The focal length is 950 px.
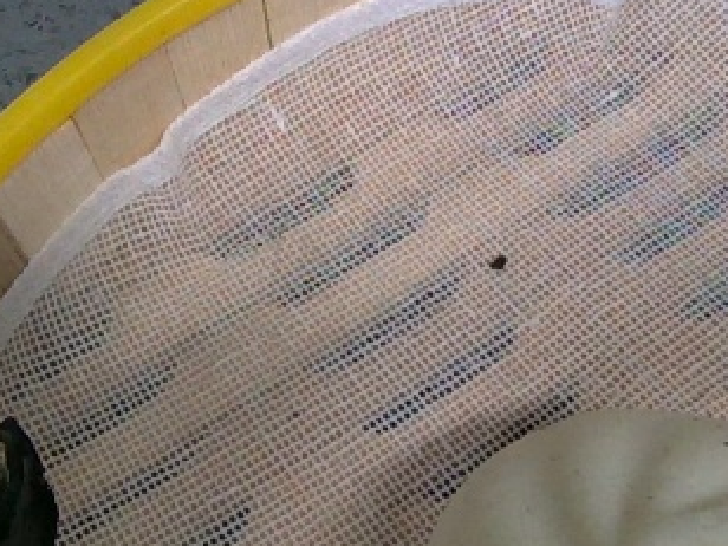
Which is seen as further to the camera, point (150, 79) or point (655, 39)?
point (655, 39)

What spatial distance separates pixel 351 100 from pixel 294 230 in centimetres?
2.5

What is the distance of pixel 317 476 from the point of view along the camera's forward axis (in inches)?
5.46

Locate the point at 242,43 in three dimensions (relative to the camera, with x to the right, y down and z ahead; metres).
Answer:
(-0.019, -0.036, 0.151)

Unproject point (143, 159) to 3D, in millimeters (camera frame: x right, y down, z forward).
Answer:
(-36, -18, 152)

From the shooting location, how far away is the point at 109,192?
0.490 feet

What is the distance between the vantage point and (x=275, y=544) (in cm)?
13.4

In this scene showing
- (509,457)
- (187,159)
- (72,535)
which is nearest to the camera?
(509,457)

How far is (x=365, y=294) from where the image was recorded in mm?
155

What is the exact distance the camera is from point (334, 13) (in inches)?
6.12

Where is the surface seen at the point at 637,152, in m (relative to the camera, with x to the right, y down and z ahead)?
(0.048, -0.021, 0.166)

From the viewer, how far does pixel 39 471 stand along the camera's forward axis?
0.093 meters

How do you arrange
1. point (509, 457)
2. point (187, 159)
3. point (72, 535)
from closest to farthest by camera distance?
point (509, 457) → point (72, 535) → point (187, 159)

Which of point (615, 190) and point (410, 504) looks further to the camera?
point (615, 190)

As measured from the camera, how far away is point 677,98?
16.9 centimetres

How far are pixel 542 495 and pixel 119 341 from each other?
2.95 inches

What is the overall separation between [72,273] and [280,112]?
0.044 metres

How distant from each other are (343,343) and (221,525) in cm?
3.4

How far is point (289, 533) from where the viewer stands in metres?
0.134

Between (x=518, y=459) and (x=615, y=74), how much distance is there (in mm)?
86

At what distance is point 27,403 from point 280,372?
38mm

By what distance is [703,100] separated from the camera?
0.168m
